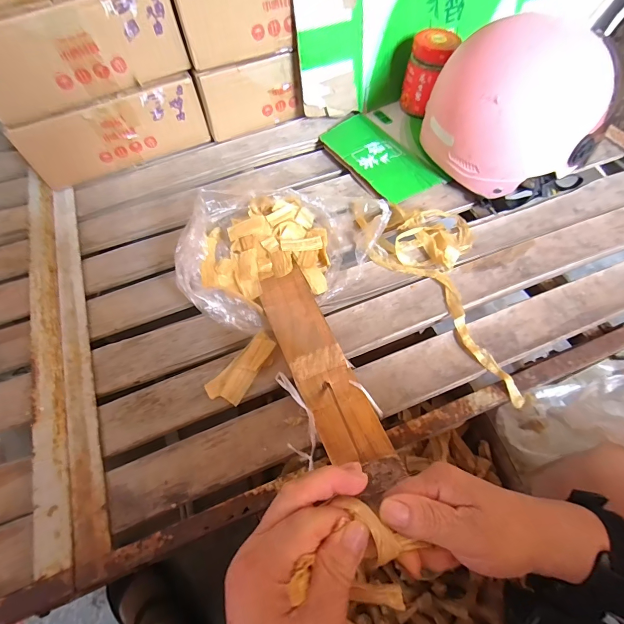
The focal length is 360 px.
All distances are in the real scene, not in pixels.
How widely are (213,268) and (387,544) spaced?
32.8 centimetres

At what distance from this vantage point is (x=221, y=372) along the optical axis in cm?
40.0

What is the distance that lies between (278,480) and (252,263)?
0.24 metres

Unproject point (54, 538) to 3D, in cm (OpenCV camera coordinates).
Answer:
(-24.1, 21.2, 33.4)

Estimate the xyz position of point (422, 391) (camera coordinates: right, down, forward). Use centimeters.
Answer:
(11.8, 8.5, 38.1)

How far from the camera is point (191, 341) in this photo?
0.43 meters

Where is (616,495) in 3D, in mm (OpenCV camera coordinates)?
(261, 157, 305)

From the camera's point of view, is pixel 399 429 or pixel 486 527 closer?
pixel 486 527

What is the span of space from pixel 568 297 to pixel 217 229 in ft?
1.48

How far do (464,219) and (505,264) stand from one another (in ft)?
0.33

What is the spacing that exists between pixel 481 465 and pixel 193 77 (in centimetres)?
67.9

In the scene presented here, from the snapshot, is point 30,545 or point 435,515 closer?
point 435,515

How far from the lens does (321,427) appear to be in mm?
345

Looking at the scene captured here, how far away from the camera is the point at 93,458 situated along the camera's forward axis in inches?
14.49

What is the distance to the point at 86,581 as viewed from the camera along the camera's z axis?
31.6 centimetres

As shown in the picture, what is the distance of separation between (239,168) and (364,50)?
0.859 ft

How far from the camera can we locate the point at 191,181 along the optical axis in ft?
1.85

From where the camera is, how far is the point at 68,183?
568mm

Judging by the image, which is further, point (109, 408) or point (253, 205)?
point (253, 205)

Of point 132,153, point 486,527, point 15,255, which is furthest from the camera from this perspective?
point 132,153

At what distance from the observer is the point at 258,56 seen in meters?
0.53

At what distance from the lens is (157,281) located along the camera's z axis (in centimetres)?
48.2

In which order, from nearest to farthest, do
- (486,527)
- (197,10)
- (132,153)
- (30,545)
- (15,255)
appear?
(486,527) → (30,545) → (197,10) → (15,255) → (132,153)
